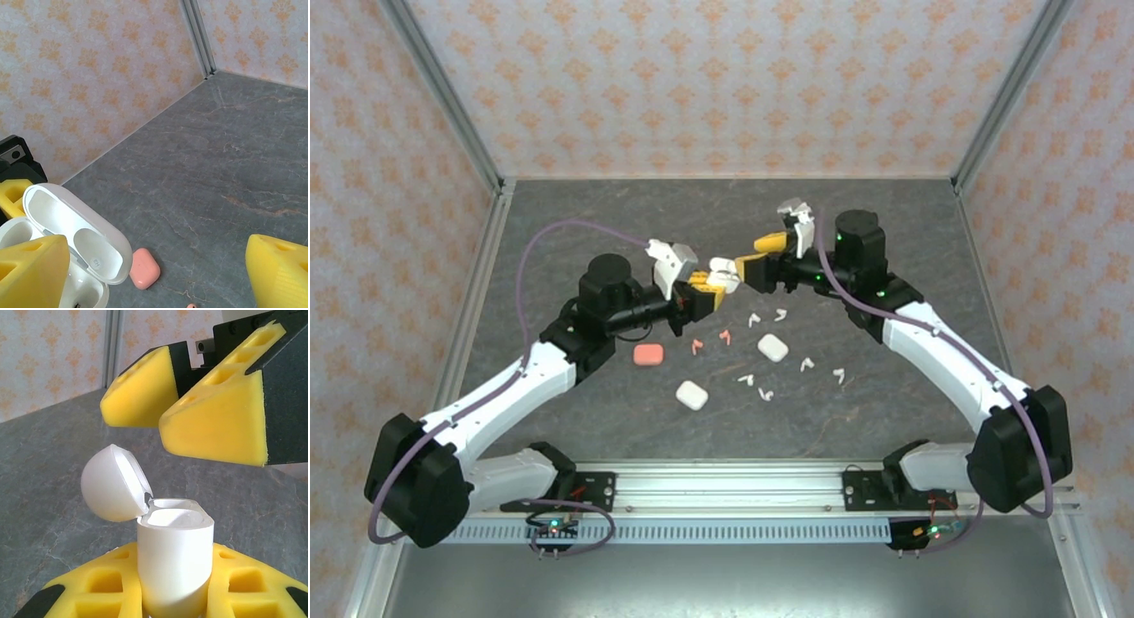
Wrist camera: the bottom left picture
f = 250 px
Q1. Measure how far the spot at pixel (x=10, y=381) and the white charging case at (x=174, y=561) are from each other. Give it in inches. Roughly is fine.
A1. approximately 25 inches

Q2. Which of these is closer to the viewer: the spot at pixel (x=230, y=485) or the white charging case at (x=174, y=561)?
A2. the white charging case at (x=174, y=561)

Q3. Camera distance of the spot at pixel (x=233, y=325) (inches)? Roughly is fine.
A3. approximately 6 inches

